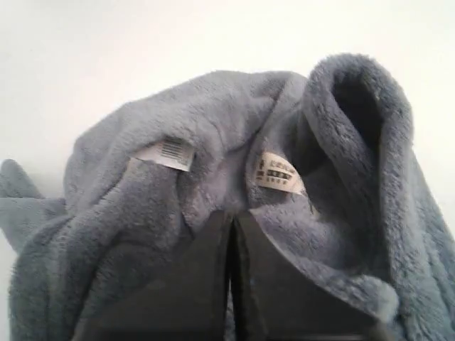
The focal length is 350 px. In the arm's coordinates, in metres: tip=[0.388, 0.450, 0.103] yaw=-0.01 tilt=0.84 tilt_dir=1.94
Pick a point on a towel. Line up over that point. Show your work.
Towel: pixel (360, 226)
Going straight down, the gripper lands at: (296, 279)
Error right in the picture: about 0.042 m
Error up in the picture: about 0.022 m
Picture right, in the arm's axes = (cos(yaw), sin(yaw)) = (cos(-0.01), sin(-0.01)) = (1.000, -0.010)
Picture up, in the arm's axes = (-sin(yaw), cos(yaw)) = (0.010, 1.000)
Move = error right * picture right + error up * picture up = 0.042 * (1.000, -0.010) + 0.022 * (0.010, 1.000) = (0.042, 0.022) m
Target = tip + move = (0.388, 0.450) + (0.042, 0.022) = (0.430, 0.472) m
Length of the move = sqrt(0.042^2 + 0.022^2) = 0.047 m
Lined up before moving (within 0.02 m)? 0.047 >= 0.02, so no
